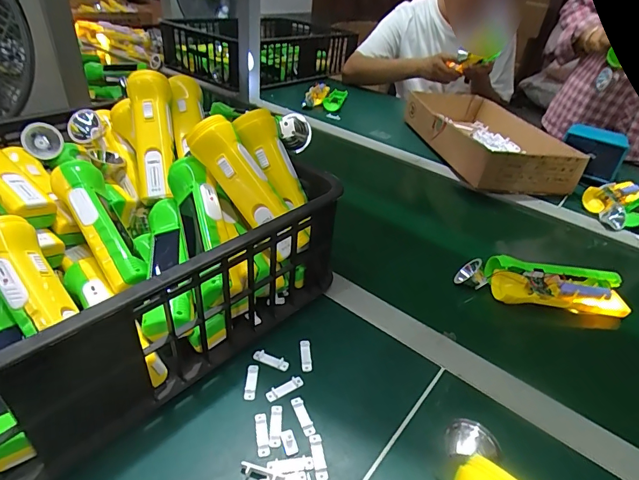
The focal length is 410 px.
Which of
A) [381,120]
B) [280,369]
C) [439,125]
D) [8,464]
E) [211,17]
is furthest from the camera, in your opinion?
[211,17]

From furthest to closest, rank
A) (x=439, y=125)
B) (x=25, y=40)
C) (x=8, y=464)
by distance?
(x=439, y=125) > (x=25, y=40) > (x=8, y=464)

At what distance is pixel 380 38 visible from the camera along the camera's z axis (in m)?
1.397

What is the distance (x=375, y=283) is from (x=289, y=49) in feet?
3.307

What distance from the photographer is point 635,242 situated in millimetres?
677

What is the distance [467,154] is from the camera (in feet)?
2.586

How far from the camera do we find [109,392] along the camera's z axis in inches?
12.50

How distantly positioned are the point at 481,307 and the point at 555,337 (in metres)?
0.095

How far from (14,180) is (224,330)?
0.878 ft

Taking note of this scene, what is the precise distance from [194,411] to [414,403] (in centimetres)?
20.3

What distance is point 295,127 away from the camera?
1.559ft

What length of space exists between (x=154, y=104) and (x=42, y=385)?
0.345m

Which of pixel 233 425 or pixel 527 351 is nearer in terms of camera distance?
pixel 233 425

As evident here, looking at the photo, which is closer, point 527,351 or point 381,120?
point 527,351

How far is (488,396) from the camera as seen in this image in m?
0.404

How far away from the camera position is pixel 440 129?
0.891 m

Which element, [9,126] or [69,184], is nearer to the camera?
[69,184]

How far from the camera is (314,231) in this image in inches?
16.94

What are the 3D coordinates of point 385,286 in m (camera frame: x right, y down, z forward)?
(0.088, 0.061, 0.541)

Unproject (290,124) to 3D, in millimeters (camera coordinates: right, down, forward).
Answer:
(-34, -134, 472)

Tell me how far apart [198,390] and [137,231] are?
0.714 ft

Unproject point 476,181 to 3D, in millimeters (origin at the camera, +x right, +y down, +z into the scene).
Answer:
(292, -108, 757)

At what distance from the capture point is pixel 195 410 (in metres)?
0.367
